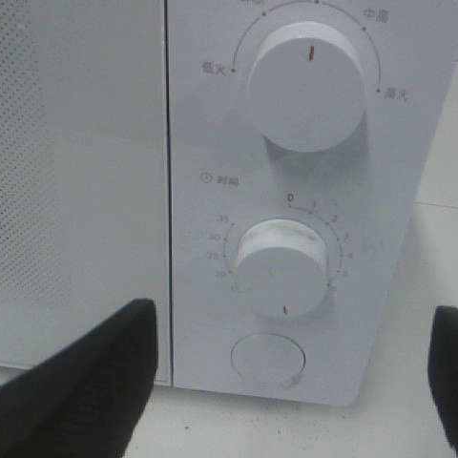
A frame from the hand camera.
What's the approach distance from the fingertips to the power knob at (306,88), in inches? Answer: about 1.7 in
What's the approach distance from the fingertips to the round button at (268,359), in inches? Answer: about 3.3 in
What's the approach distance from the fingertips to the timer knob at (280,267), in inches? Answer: about 2.2 in
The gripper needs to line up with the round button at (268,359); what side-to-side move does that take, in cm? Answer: 1.3 cm left
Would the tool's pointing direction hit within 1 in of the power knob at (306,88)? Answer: nope
